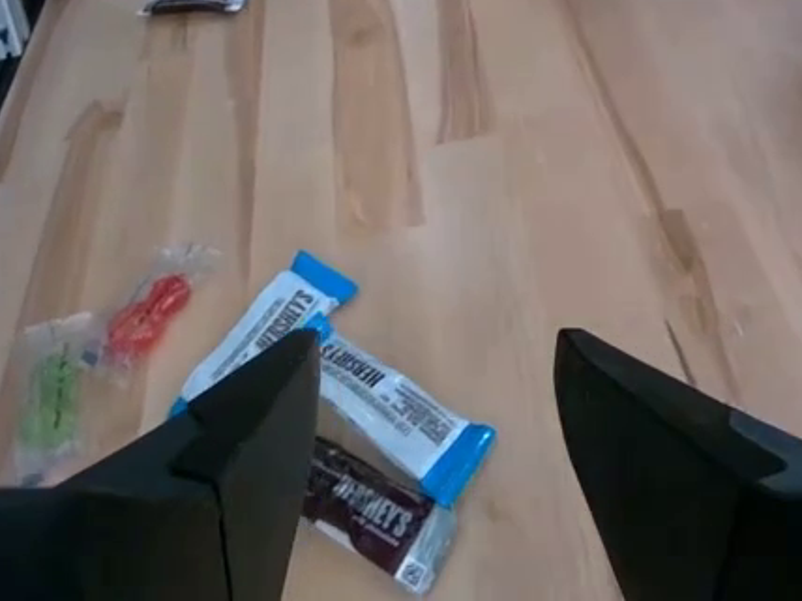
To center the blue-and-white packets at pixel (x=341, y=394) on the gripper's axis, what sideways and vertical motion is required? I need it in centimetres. 3.0 centimetres to the left; 7.2 centimetres down.
